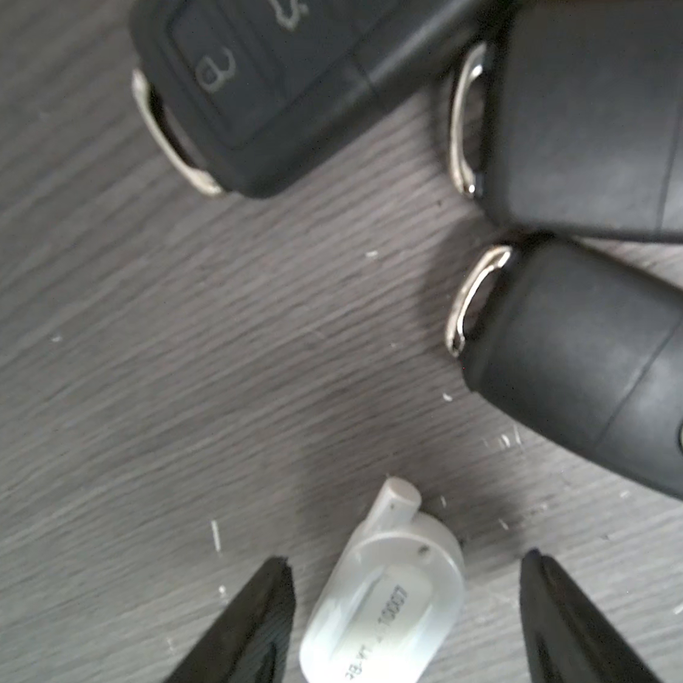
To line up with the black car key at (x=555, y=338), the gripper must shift right.
